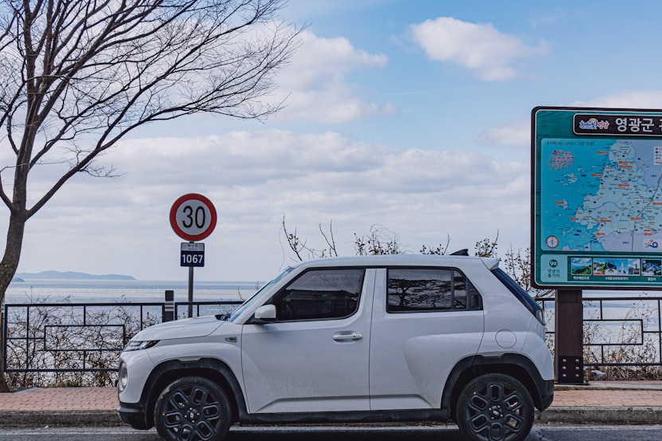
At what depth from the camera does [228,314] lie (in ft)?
28.5

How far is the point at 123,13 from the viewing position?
1316 cm

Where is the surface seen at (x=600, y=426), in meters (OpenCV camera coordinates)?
(2.99, 2.29, 9.91)

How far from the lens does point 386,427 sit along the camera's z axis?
9.90 metres

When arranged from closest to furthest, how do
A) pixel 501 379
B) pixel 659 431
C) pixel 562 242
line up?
pixel 501 379 → pixel 659 431 → pixel 562 242

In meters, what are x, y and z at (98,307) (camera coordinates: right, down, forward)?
(-3.74, 1.40, 14.49)

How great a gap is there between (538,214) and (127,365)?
651 cm

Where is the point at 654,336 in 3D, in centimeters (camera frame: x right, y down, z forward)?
(510, 184, 1404)

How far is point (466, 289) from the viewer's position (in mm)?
8257

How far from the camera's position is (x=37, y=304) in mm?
14214

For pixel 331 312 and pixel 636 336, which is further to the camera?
pixel 636 336

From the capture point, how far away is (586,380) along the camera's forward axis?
42.8 ft

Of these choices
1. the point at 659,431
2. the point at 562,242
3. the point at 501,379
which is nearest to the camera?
the point at 501,379

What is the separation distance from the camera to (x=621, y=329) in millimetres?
14033

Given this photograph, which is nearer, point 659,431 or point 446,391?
point 446,391

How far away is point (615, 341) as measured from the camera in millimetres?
13989

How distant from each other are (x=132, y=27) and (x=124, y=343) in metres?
4.91

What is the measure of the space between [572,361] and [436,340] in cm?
499

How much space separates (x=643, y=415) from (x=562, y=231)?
307 cm

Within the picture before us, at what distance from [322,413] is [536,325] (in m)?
2.14

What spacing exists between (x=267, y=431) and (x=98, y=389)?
3750mm

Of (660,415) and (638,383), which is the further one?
(638,383)

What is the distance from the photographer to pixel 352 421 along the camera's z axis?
8034 millimetres
